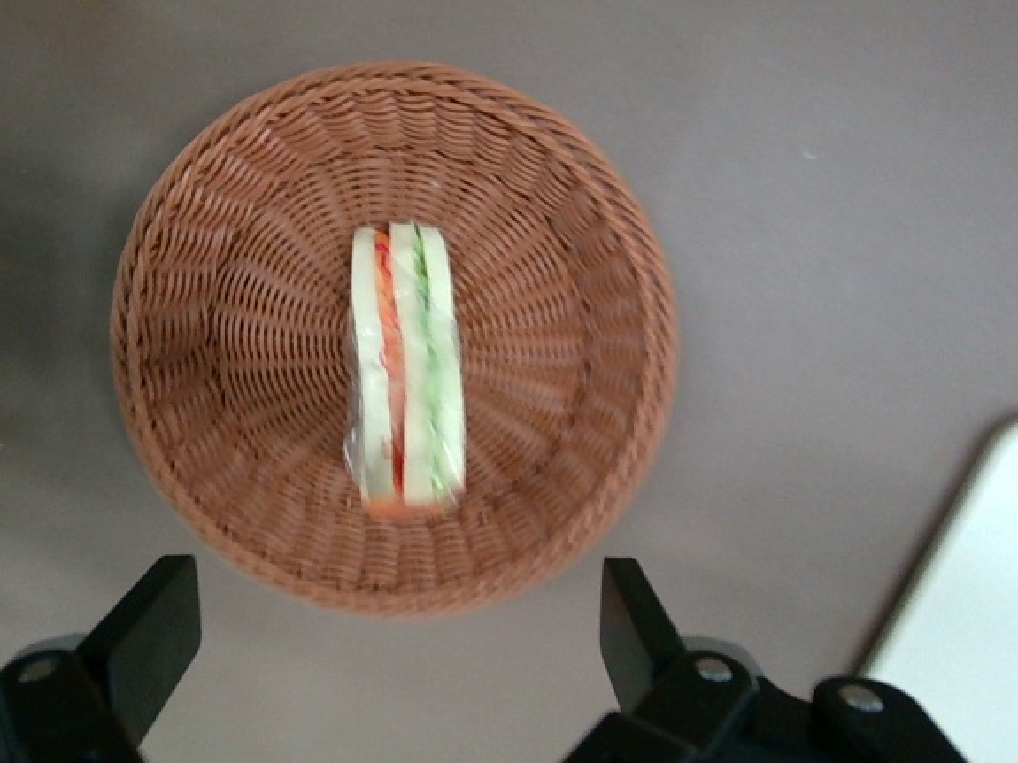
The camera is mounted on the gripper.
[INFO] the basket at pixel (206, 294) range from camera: 39.2 cm
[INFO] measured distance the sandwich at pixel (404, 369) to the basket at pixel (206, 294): 13.8 cm
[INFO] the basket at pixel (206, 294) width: 29.1 cm
